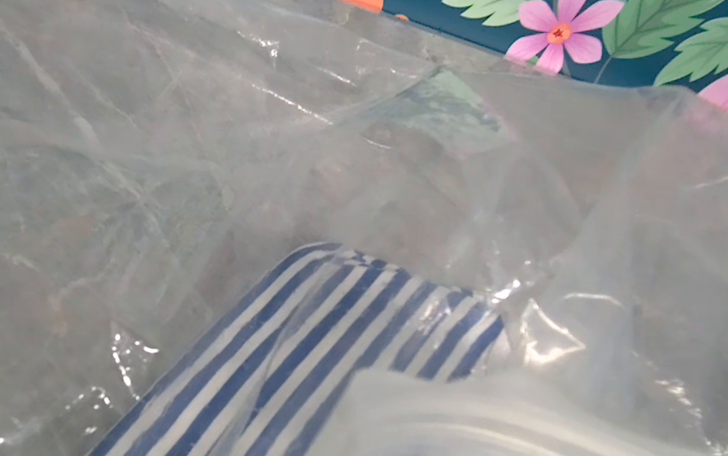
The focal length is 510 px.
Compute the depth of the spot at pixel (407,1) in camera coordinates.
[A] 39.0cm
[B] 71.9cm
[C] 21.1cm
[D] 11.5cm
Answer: A
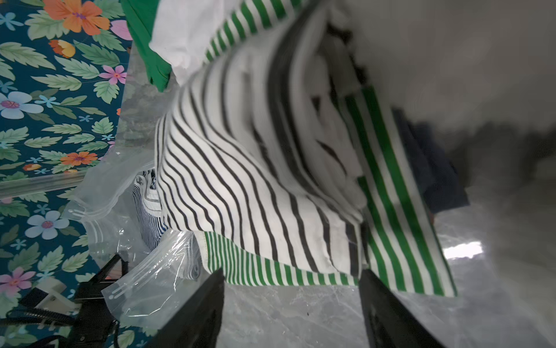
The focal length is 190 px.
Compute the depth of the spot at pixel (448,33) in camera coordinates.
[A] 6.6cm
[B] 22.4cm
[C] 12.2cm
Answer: C
